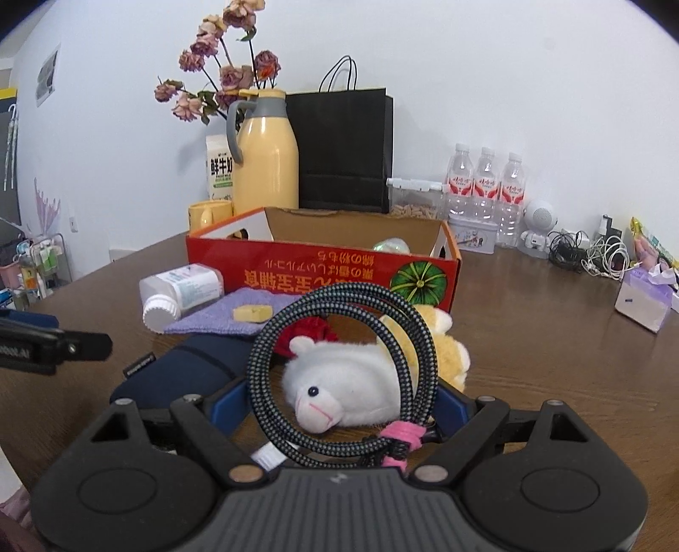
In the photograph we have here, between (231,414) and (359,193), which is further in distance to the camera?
(359,193)

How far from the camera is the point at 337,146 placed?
2.070 ft

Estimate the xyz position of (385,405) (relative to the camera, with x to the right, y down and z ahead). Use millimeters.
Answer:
(26, 57, 174)

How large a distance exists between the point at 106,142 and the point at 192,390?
1405 mm

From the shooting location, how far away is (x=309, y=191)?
69.4 cm

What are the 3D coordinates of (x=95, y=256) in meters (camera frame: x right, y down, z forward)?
(-1.239, -0.254, 1.233)

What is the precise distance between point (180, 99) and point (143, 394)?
701 millimetres

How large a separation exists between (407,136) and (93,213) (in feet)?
4.633

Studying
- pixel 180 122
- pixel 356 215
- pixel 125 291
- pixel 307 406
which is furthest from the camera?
pixel 180 122

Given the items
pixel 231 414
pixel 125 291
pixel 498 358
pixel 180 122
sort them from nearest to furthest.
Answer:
pixel 231 414
pixel 498 358
pixel 125 291
pixel 180 122

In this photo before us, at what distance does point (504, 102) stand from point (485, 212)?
0.945 feet

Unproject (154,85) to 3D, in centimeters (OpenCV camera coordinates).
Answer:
(-67.0, -79.5, 78.1)

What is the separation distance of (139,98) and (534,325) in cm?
137.2

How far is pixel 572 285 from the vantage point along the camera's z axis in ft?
1.554

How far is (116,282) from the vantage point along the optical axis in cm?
41.9

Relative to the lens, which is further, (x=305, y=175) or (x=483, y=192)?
(x=305, y=175)

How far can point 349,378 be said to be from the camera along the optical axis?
0.584 feet

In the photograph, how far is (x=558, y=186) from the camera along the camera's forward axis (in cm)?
59.5

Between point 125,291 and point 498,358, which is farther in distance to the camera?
point 125,291

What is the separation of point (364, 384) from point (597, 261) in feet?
2.390

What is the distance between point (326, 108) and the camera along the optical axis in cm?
60.4

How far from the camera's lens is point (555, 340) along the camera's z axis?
302 mm

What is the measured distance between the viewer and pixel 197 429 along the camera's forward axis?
0.232ft
